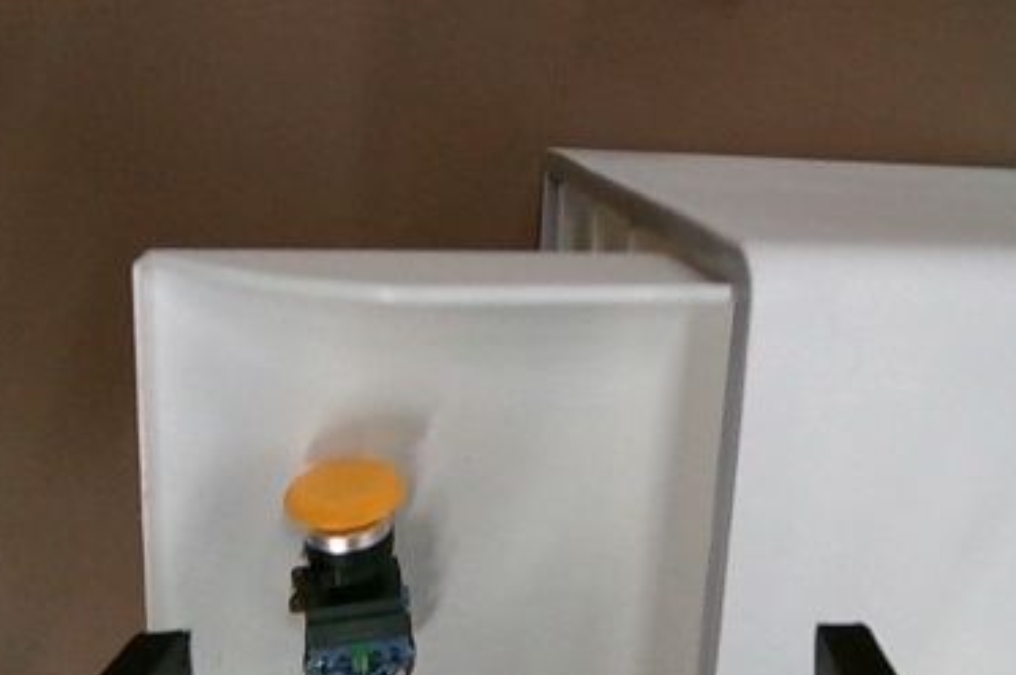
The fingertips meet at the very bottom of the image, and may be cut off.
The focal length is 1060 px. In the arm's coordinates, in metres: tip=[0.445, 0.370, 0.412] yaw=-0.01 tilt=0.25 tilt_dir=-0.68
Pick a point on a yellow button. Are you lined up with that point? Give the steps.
Yellow button: at (341, 496)
Spot straight below the gripper: (388, 168)
Offset right in the picture ≈ -0.029 m
Offset up in the picture ≈ -0.059 m
Picture right, in the arm's axes = (cos(yaw), sin(yaw)) = (cos(-0.01), sin(-0.01)) = (1.000, -0.010)
Picture up, in the arm's axes = (-sin(yaw), cos(yaw)) = (0.010, 1.000)
Move = offset right · picture right + offset up · picture up = -0.029 · (1.000, -0.010) + (-0.059) · (0.010, 1.000) = (-0.030, -0.059) m
Goal = tip + move = (0.445, 0.370) + (-0.030, -0.059) = (0.415, 0.311) m
Length of the move = √((-0.030)² + (-0.059)²) = 0.066 m
Lined up (within 0.02 m)? 0.066 ≥ 0.02, so no
